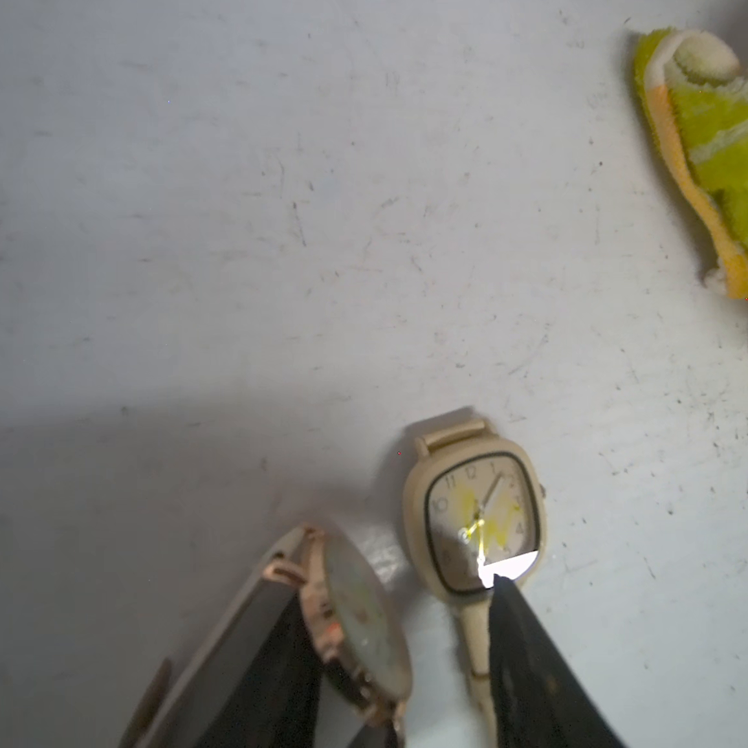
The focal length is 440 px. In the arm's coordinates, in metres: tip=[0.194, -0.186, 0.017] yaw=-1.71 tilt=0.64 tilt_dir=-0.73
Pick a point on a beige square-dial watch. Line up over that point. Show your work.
Beige square-dial watch: at (478, 523)
Spot straight below the gripper: (390, 581)
Offset right in the image ≈ 0.017 m
Offset up in the image ≈ 0.013 m
Image right, in the arm's axes = (cos(yaw), sin(yaw)) = (cos(-1.71), sin(-1.71)) = (-0.139, -0.990)
Image up, in the arm's axes = (-sin(yaw), cos(yaw)) = (0.990, -0.139)
Move = offset right · image right + offset up · image up = 0.017 · (-0.139, -0.990) + 0.013 · (0.990, -0.139) = (0.011, -0.019) m
Target = tip + move = (0.194, -0.186) + (0.011, -0.019) = (0.205, -0.205) m
Distance to move = √(0.011² + (-0.019)²) = 0.022 m
Already lined up (within 0.02 m)? 0.022 ≥ 0.02, so no
